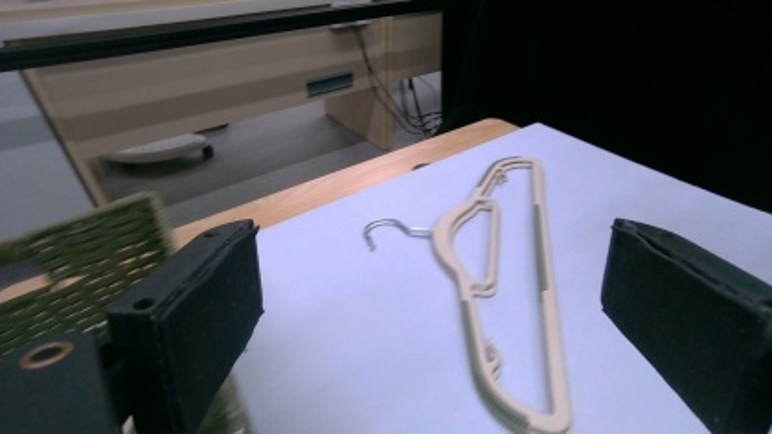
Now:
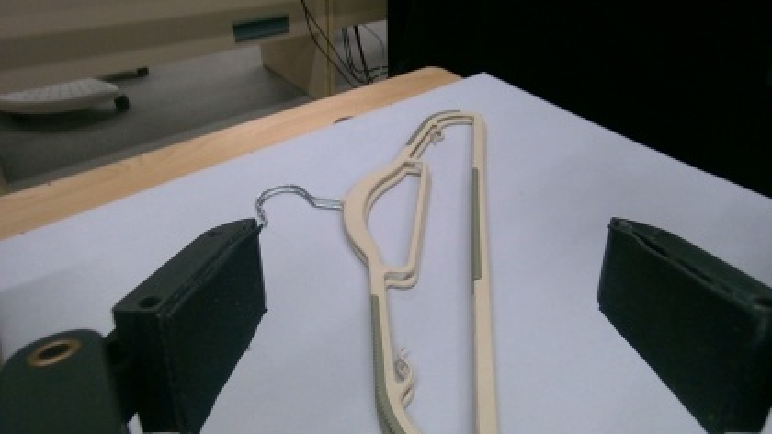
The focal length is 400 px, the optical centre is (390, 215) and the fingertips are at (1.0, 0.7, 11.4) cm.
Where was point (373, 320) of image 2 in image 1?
[464, 318]
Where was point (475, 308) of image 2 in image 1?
[544, 312]
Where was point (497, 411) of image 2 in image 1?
[567, 385]
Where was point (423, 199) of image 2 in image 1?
[496, 229]
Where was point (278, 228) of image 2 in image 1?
[382, 252]
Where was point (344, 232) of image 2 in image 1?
[435, 254]
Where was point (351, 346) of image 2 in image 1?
[450, 337]
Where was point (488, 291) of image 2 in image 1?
[554, 299]
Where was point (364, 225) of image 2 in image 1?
[450, 249]
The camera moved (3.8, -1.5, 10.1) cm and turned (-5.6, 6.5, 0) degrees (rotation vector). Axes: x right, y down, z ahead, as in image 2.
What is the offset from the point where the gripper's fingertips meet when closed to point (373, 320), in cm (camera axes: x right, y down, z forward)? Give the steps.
Same point in image 1: (464, 318)
Lens distortion: small
Corrected for the turn = (464, 318) rotated by (5.6, -6.5, 0) degrees = (417, 276)
Shift in x = 417 - 373 = 44 px
Pixels from centre = 417 - 390 = 27 px
Depth = (focal length * move right - pixels from centre * move ahead) / shift = (400 * 3.8 - 27 * 10.1) / 44 = (1520 - 272.7) / 44 = 1247.3 / 44 = 28.3 cm
Right of the camera = (x - centre x) * depth / focal length = (373 - 390) * 28.3 / 400 = -1.2 cm
Down from the camera = (y - centre y) * depth / focal length = (320 - 215) * 28.3 / 400 = 7.4 cm
Offset = (right, down, depth) - fingertips = (-1.2, 7.4, 28.3) - (1.0, 0.7, 11.4) = (-2.2, 6.7, 16.9) cm
Between the fingers? no
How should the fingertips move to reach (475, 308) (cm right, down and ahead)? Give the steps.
Same point in image 1: (544, 312)
Lens distortion: small
Corrected for the turn = (544, 312) rotated by (5.6, -6.5, 0) degrees = (492, 269)
Shift in y = 269 - 308 = -39 px
Pixels from centre = 269 - 215 = 54 px
Depth = (focal length * move down - pixels from centre * move ahead) / shift = (400 * (-1.5) - 54 * 10.1) / (-39) = (-600 - 545.4) / (-39) = -1145.4 / (-39) = 29.4 cm
Right of the camera = (x - centre x) * depth / focal length = (475 - 390) * 29.4 / 400 = 6.2 cm
Down from the camera = (y - centre y) * depth / focal length = (308 - 215) * 29.4 / 400 = 6.8 cm
Offset = (right, down, depth) - fingertips = (6.2, 6.8, 29.4) - (1.0, 0.7, 11.4) = (5.2, 6.1, 18.0) cm
Between the fingers? no
